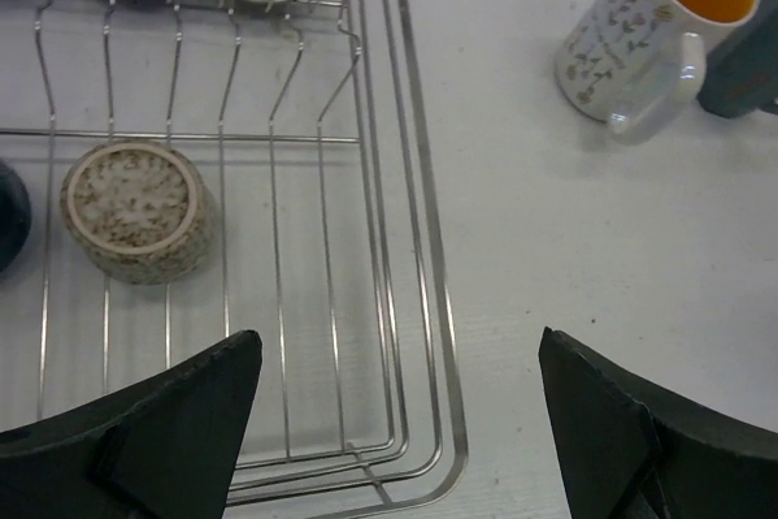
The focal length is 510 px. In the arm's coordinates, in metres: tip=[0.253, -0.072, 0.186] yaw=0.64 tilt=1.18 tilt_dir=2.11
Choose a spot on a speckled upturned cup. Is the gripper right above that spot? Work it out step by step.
Speckled upturned cup: at (137, 211)
Spot straight below the gripper: (335, 413)
Error right in the picture ≈ -0.109 m
Error up in the picture ≈ 0.088 m
Picture right, in the arm's axes = (cos(yaw), sin(yaw)) = (cos(0.64), sin(0.64)) = (0.802, 0.597)
Picture up, in the arm's axes = (-sin(yaw), cos(yaw)) = (-0.597, 0.802)
Move = error right · picture right + error up · picture up = -0.109 · (0.802, 0.597) + 0.088 · (-0.597, 0.802) = (-0.140, 0.006) m
Goal = tip + move = (0.253, -0.072) + (-0.140, 0.006) = (0.113, -0.066) m
Length of the move = √((-0.140)² + 0.006²) = 0.140 m
Lined up (within 0.02 m)? 0.140 ≥ 0.02, so no
